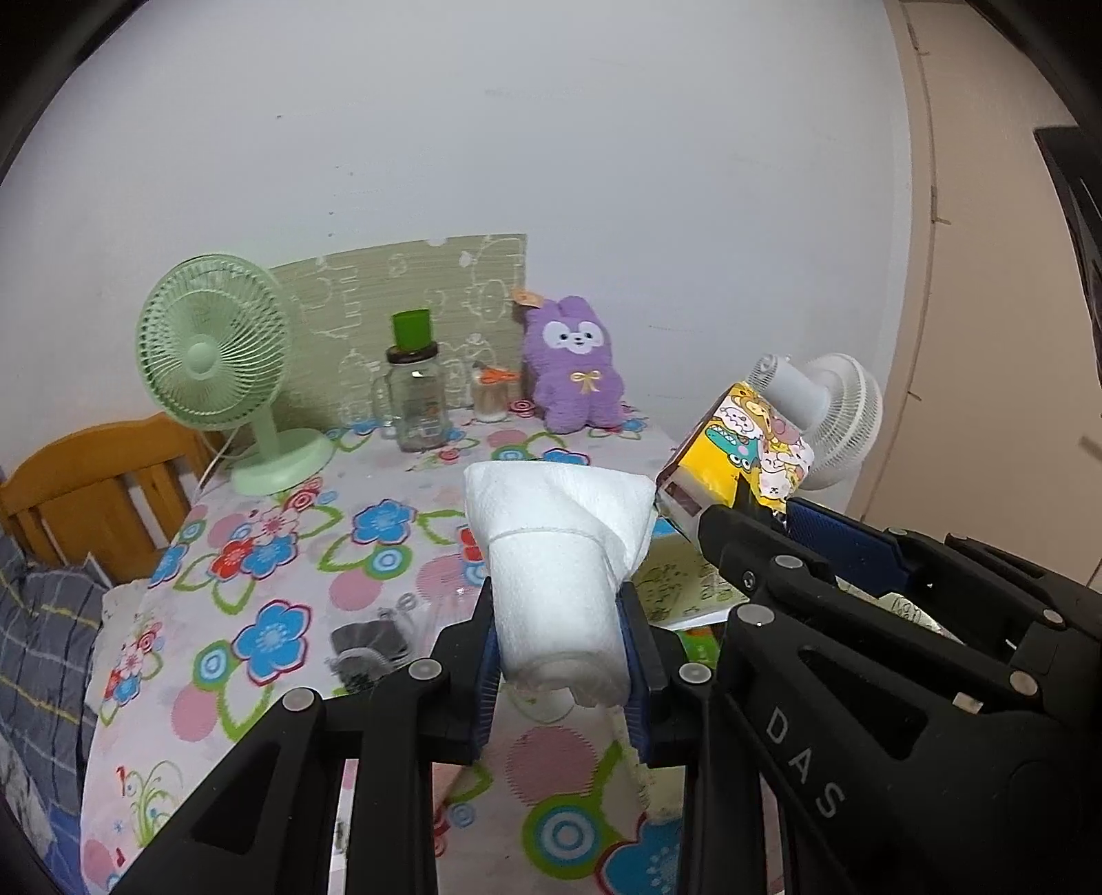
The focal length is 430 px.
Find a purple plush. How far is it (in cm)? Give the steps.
Pixel: (568, 346)
Opposite edges: (535, 375), (612, 356)
Size in the image = sqrt((612 - 535)^2 + (375 - 356)^2) = 79 px
Real size ≈ 11.8 cm
Depth = focal length * real size / size in the image = 430 * 11.8 / 79 = 64.2 cm
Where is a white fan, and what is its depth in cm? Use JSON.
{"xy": [832, 399], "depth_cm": 66.5}
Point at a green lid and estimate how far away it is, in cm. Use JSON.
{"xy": [411, 324], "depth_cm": 48.5}
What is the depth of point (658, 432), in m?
0.607
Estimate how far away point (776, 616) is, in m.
0.065
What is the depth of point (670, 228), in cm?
62.7
